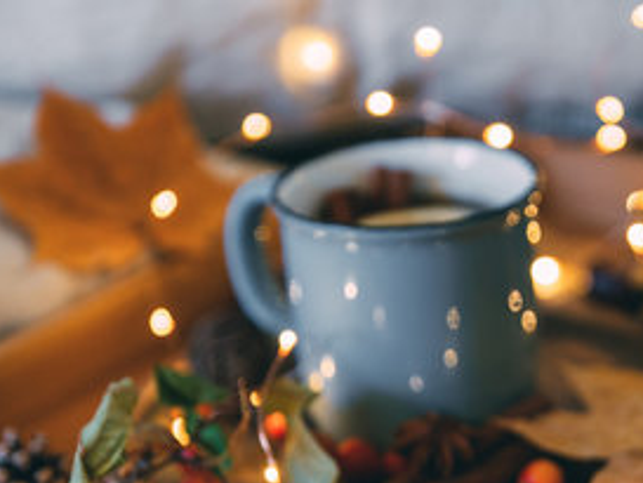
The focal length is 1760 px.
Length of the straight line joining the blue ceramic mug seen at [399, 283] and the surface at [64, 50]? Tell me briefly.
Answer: It comes to 311 mm.
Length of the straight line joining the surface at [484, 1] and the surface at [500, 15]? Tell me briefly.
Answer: It comes to 9 mm.
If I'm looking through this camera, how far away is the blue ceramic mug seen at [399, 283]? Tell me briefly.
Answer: About 519 mm.
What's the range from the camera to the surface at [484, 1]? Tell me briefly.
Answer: I'd estimate 721 mm.
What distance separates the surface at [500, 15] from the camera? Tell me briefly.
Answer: Maybe 722 mm.
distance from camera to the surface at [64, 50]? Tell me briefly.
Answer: Roughly 758 mm.
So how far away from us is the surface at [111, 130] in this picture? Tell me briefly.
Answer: It's 677 mm away.
